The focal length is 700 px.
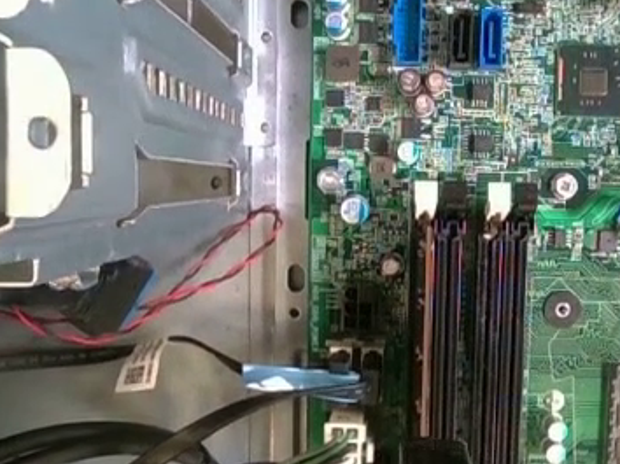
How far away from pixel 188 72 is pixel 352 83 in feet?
0.239

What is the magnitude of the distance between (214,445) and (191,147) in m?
0.120

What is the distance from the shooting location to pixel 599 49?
20.3cm

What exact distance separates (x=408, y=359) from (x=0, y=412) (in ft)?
0.450

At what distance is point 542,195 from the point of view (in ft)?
0.684

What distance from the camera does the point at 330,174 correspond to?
212mm

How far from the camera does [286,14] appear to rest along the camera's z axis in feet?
0.727

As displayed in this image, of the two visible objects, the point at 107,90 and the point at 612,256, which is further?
the point at 612,256

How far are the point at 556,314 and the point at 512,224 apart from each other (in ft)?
0.120

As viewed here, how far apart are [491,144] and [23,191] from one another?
0.159 meters

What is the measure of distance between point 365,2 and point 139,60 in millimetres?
107

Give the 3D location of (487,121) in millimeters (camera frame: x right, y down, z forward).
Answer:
(55, -34, 208)

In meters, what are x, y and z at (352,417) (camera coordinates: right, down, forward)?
(0.013, 0.054, 0.202)

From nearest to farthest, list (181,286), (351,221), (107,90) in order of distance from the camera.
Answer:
(107,90) < (351,221) < (181,286)

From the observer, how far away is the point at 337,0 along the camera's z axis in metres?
0.201

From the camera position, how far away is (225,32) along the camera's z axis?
0.179m

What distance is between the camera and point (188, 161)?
14.9 centimetres

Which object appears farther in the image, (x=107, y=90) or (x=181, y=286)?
(x=181, y=286)

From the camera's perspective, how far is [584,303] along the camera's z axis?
21.0cm

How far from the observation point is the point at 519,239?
204 millimetres

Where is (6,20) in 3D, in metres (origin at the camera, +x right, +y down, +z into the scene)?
(-0.031, -0.021, 0.074)

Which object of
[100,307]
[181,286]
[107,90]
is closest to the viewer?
[107,90]

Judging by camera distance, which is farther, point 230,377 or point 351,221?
point 230,377
